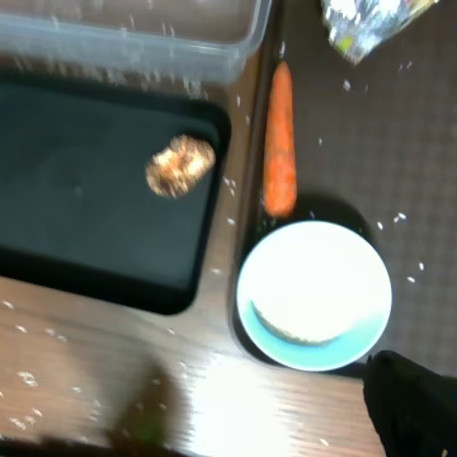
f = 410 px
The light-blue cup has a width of 0.12 metres.
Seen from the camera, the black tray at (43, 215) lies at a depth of 0.40 metres.
